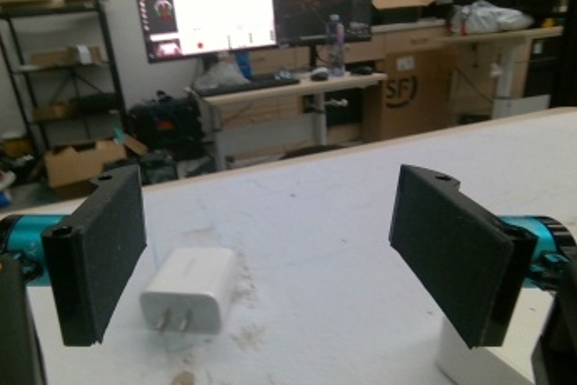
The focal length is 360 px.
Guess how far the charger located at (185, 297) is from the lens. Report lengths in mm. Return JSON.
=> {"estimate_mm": 199}
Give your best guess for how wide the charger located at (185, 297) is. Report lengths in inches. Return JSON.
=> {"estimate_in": 2}
